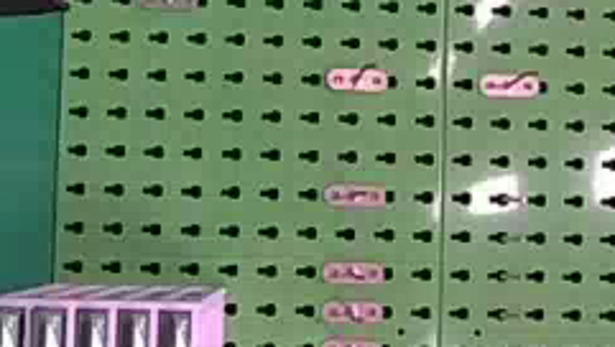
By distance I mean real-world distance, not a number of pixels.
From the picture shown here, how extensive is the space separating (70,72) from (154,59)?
0.365ft

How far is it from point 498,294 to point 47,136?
0.608 m

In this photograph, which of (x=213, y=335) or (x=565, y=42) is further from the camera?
(x=565, y=42)

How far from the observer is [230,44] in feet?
2.429

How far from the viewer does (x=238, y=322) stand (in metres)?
0.702

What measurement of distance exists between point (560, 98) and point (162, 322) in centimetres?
56.6

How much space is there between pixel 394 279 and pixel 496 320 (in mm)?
149

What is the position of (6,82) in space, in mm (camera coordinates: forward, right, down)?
(620, -326, -97)

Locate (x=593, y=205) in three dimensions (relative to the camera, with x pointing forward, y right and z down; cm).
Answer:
(70.5, 37.7, 4.2)

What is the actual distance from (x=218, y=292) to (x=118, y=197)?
18.4 centimetres

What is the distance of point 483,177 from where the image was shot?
28.07 inches

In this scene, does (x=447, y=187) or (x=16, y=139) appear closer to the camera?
(x=16, y=139)

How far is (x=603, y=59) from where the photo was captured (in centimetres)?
72.1

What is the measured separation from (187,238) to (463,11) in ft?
1.571

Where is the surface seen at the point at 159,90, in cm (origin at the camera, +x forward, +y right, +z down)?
(73.5, -19.1, -10.6)

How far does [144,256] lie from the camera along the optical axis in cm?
71.4

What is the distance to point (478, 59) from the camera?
2.384ft

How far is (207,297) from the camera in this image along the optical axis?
619 millimetres

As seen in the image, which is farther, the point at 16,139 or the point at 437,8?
the point at 437,8

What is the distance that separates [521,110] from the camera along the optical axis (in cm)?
71.9

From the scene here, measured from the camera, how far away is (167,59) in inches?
29.09
